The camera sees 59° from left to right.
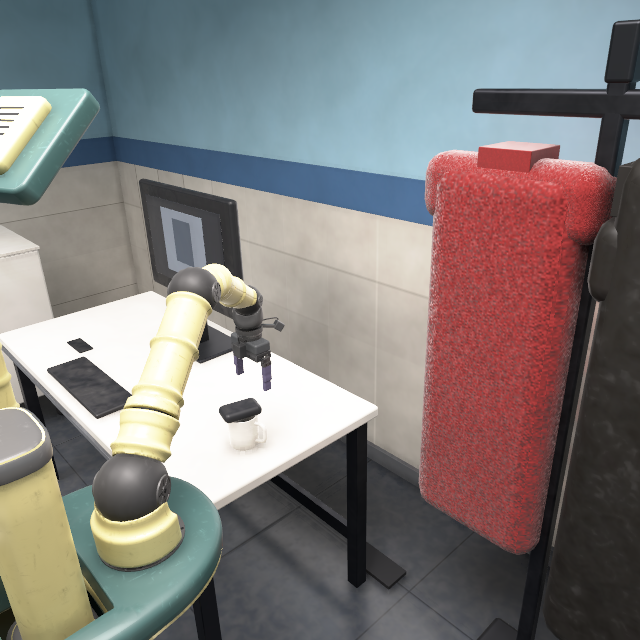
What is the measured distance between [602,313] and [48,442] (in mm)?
967

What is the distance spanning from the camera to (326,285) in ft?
8.614

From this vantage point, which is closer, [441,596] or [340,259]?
[441,596]

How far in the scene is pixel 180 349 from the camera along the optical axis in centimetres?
100.7

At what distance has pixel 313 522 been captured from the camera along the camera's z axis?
7.744 ft

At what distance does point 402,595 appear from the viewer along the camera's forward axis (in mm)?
2024

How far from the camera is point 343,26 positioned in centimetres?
211.5

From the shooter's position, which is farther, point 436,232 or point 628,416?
point 436,232

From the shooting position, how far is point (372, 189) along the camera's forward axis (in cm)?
223.9

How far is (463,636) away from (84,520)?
1.422m

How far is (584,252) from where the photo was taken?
1129 mm

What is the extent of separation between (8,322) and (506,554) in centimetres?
246.8

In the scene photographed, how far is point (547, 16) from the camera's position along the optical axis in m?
1.583

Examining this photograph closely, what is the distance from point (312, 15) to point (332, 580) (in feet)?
7.020

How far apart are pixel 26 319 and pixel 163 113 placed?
4.475ft

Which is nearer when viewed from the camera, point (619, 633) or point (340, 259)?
point (619, 633)

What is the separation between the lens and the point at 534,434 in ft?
4.232

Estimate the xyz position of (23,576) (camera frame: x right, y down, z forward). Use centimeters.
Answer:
(-39.2, 33.9, 75.4)

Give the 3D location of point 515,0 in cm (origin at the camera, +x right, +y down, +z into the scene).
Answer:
(56.0, -91.5, 163.4)

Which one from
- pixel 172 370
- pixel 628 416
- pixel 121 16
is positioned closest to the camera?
pixel 172 370

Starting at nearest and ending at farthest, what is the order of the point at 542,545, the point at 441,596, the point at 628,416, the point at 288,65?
the point at 628,416 → the point at 542,545 → the point at 441,596 → the point at 288,65

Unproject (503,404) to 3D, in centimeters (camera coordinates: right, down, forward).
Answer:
(42.3, 19.5, 131.5)

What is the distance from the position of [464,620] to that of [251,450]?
100.0cm
